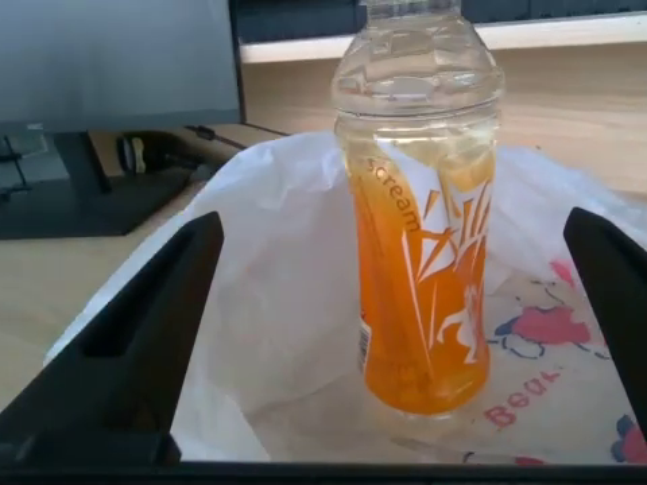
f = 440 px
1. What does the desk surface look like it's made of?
It looks like light-coloured wood or a wood-effect laminate.
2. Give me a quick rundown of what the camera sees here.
A clear bottle with an orange and white label stands on a crinkled white plastic bag with printed pink and blue artwork. Behind it is a light wood desk with a monitor on the left. Black gripper fingers come in from both sides of the frame.
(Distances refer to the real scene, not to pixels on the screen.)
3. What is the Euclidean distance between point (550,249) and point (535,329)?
5.3 cm.
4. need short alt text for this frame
Orange-labelled bottle between black gripper fingers
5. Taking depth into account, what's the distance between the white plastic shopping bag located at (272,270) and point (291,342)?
4.6 cm.
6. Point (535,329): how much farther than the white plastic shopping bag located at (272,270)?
3.8 cm.
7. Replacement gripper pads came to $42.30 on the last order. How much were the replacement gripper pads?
They cost $42.30.
